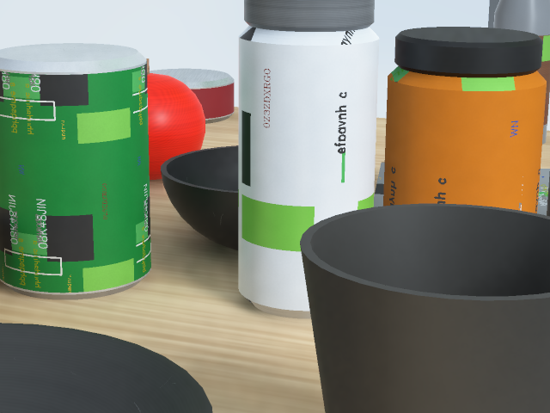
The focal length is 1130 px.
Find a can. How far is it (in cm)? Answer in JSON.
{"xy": [74, 169], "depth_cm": 50.1}
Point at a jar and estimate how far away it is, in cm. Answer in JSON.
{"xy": [301, 136], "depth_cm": 47.3}
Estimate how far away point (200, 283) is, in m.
0.545
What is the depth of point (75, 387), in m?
0.401
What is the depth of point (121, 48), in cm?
53.7
